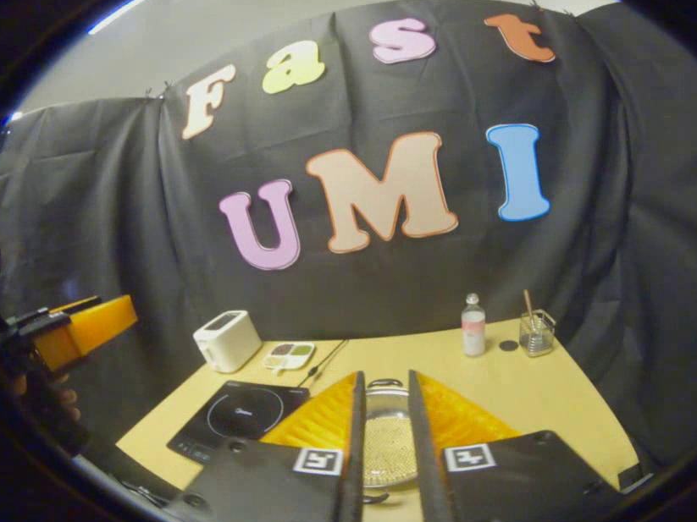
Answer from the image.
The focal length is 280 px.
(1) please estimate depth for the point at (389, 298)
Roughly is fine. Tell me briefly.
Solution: The point at (389, 298) sits 798 millimetres from the camera.
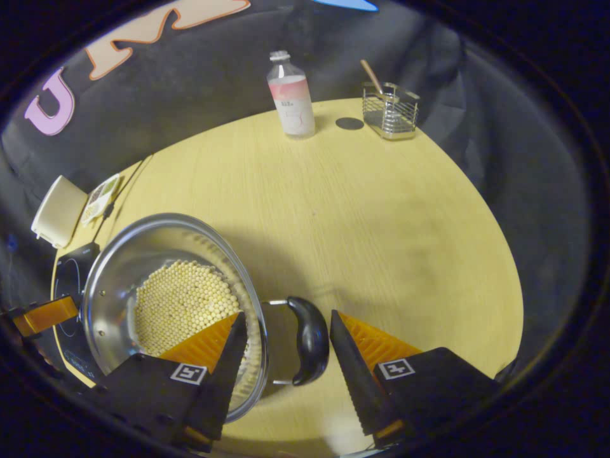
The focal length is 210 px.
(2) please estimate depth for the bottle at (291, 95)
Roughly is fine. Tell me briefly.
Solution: The bottle at (291, 95) sits 251 millimetres from the camera.
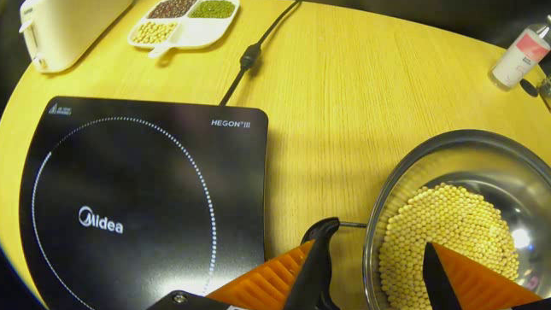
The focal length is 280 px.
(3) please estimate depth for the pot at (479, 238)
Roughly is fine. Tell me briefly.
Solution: The pot at (479, 238) sits 193 millimetres from the camera.
